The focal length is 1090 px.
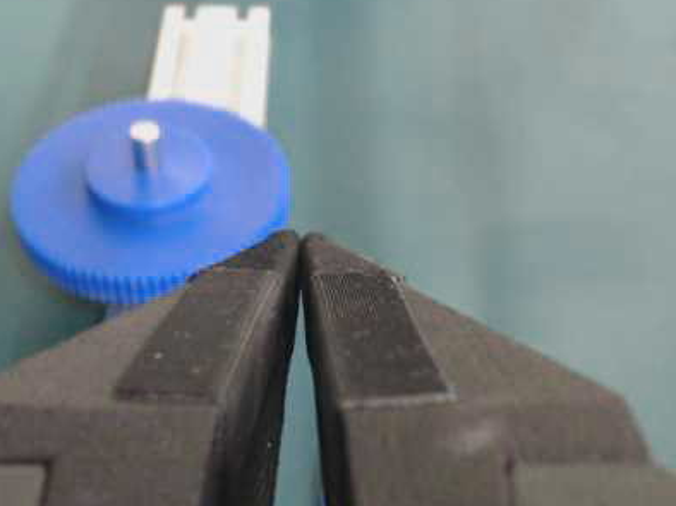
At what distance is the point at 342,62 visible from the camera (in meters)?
0.60

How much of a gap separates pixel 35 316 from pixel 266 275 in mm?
335

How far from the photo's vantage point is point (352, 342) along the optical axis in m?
0.11

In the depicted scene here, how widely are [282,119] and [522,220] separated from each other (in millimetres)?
136

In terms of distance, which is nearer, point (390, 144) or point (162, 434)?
point (162, 434)

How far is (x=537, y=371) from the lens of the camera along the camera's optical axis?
0.10 metres

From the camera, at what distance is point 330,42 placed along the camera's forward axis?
0.61 m

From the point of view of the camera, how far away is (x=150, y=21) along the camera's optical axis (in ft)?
2.05

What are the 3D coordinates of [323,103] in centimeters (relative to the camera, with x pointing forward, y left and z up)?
(56.9, 0.8, 7.8)

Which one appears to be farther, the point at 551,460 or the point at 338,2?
the point at 338,2

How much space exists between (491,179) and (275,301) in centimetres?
40.9

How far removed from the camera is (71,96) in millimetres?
565

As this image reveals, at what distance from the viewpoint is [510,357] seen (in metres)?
0.11

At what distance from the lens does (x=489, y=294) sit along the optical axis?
469 mm

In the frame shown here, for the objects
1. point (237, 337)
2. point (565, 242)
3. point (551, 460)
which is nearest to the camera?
point (551, 460)

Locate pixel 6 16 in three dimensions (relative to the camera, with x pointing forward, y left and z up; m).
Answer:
(0.624, 0.192, 0.137)

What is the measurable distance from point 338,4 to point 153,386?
1.864 ft
